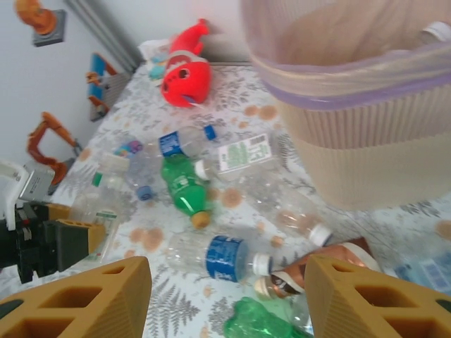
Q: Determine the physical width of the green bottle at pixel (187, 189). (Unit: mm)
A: approximately 60 millimetres
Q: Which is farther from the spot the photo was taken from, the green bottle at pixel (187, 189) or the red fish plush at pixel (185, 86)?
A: the red fish plush
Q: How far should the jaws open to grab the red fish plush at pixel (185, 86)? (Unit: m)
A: approximately 0.096 metres
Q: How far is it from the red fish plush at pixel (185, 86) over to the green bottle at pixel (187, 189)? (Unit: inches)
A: approximately 9.6 inches
